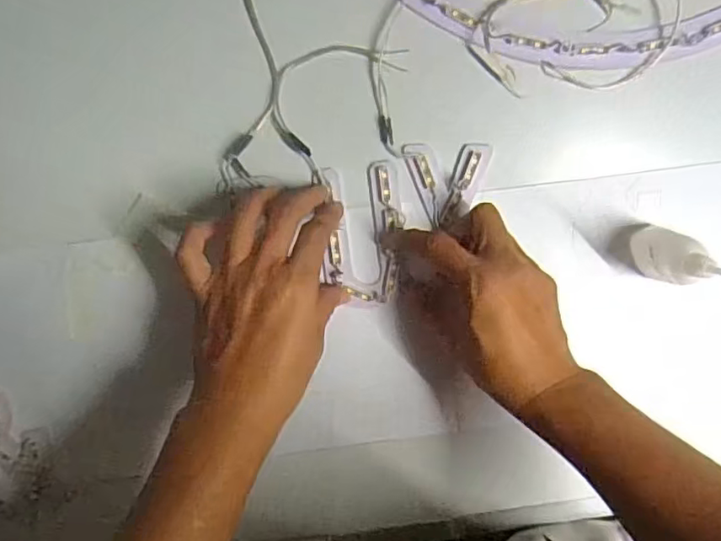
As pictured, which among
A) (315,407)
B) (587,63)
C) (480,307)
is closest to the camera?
(480,307)

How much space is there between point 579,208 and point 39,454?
0.468 metres

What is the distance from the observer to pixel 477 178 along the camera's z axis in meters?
0.435

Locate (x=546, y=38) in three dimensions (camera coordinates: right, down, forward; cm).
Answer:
(13.7, -17.0, 42.0)

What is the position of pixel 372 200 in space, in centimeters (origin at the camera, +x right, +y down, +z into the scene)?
(1.0, -5.4, 44.4)

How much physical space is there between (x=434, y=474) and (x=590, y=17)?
1.252 feet

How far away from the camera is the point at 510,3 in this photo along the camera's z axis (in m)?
0.415

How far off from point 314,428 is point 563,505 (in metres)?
0.228

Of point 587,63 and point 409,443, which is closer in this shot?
point 587,63

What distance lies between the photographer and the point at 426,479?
49.0cm

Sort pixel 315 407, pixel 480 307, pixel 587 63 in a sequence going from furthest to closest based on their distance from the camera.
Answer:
pixel 315 407 > pixel 587 63 > pixel 480 307

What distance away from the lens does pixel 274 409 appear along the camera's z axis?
0.360 m

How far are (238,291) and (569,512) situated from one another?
344 millimetres

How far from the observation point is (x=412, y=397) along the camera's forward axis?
468mm

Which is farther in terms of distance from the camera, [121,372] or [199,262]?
[121,372]

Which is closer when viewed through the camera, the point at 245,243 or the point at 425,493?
the point at 245,243

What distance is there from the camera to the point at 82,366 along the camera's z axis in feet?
1.529

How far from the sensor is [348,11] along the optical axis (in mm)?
515

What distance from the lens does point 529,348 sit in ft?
1.214

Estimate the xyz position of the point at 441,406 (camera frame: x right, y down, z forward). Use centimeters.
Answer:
(6.6, 11.1, 46.8)

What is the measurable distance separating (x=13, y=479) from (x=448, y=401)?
1.155ft

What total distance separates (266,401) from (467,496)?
0.776 ft

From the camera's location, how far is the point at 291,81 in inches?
16.82
